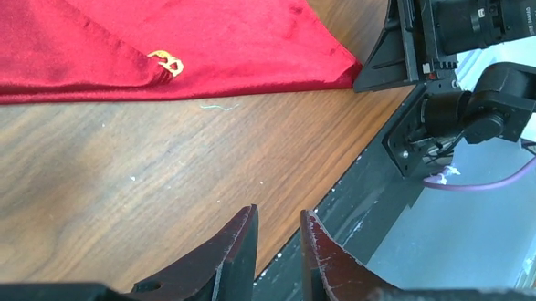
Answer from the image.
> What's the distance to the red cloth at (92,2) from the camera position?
10.4 inches.
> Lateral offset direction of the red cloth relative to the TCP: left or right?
Left.
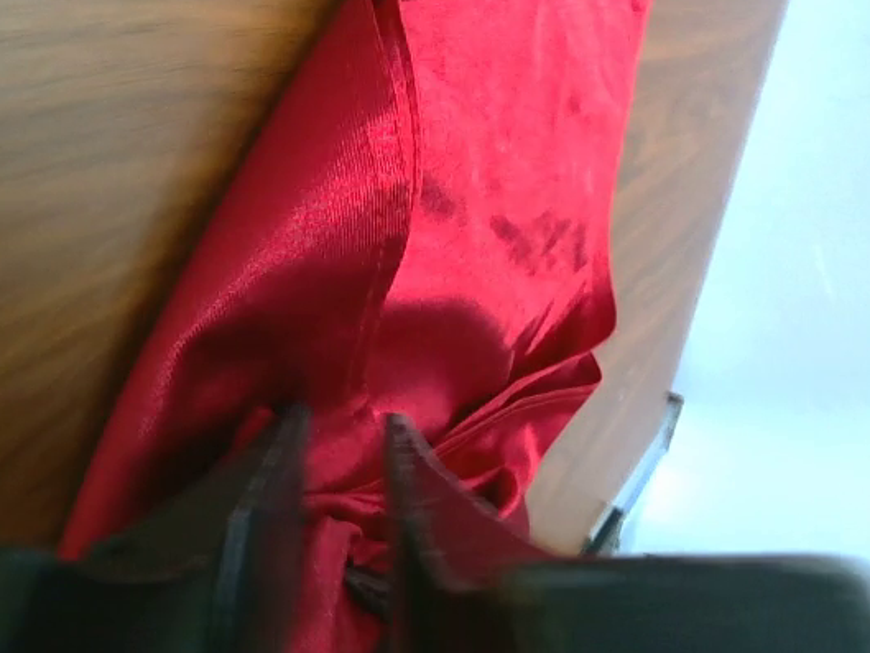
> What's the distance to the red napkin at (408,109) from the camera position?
5.3 inches.
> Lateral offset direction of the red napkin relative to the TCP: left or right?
Right.
